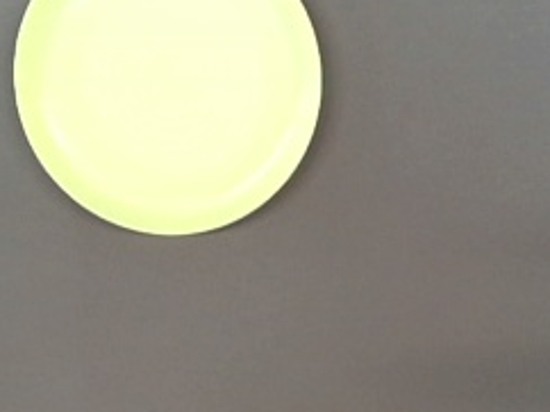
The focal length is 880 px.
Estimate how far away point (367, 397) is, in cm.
60.2
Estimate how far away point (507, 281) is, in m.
0.58
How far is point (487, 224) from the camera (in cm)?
56.7
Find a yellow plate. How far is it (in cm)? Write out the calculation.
Pixel: (169, 73)
Edges: (14, 76), (319, 76)
Apparent size = 319 - 14 = 305 px
Real size ≈ 18.4 cm
Distance from the camera = focal length * real size / apparent size = 880 * 18.4 / 305 = 53.1 cm
